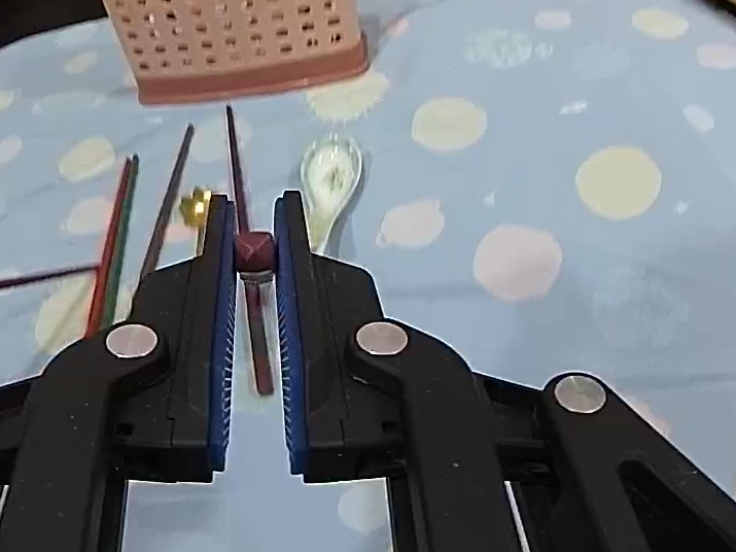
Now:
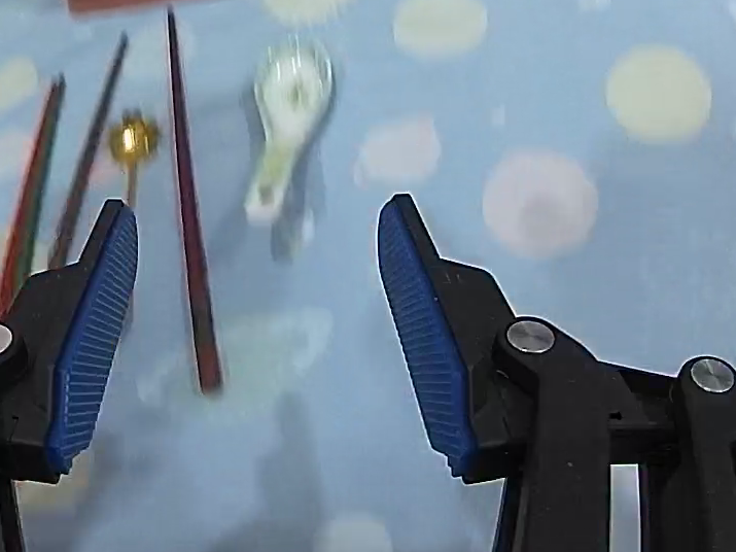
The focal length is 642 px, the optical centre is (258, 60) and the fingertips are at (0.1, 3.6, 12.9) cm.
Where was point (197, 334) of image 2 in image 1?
[254, 352]
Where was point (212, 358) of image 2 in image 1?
[266, 370]
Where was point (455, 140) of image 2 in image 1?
[455, 215]
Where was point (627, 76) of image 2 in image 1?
[594, 167]
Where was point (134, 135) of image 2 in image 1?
[202, 204]
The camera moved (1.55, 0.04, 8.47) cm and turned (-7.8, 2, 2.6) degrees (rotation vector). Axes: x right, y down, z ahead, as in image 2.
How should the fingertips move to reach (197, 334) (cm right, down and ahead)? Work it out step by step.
Same point in image 1: (254, 352)
Lens distortion: too large to triangulate
Depth ≈ 22.5 cm
Right of the camera ≈ -2.3 cm
Down from the camera ≈ 10.3 cm
Offset = (right, down, depth) - fingertips = (-2.3, 10.3, 22.5) - (0.1, 3.6, 12.9) = (-2.4, 6.7, 9.6) cm
Between the fingers? no
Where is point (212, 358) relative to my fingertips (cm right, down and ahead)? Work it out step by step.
Same point in image 1: (266, 370)
Lens distortion: too large to triangulate
Depth ≈ 21.6 cm
Right of the camera ≈ -1.7 cm
Down from the camera ≈ 10.9 cm
Offset = (right, down, depth) - fingertips = (-1.7, 10.9, 21.6) - (0.1, 3.6, 12.9) = (-1.8, 7.3, 8.7) cm
Between the fingers? no
